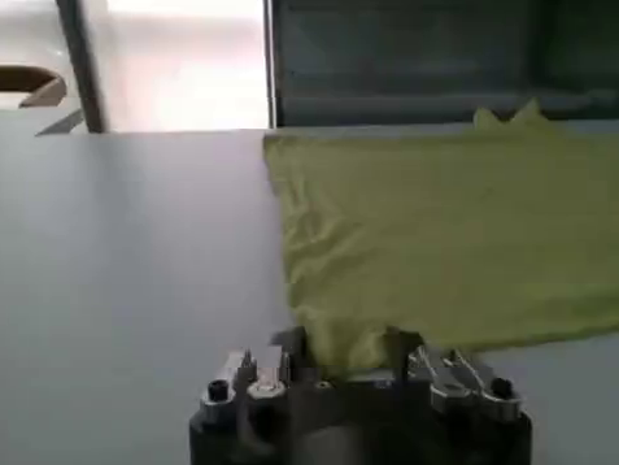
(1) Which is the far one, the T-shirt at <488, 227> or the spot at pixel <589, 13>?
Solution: the spot at pixel <589, 13>
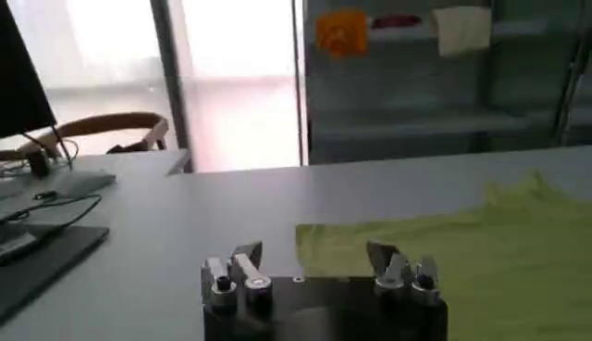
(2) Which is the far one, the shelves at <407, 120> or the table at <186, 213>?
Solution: the shelves
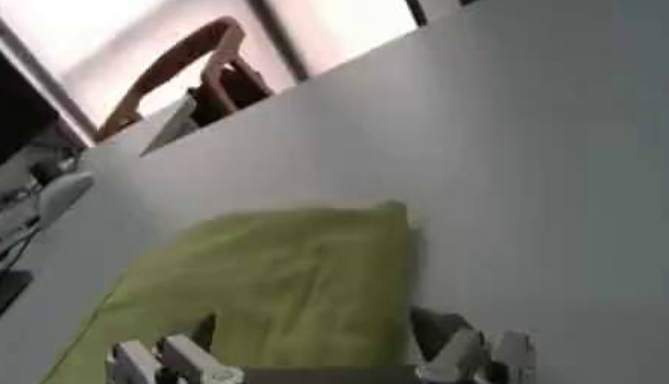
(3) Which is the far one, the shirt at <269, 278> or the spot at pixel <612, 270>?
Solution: the shirt at <269, 278>
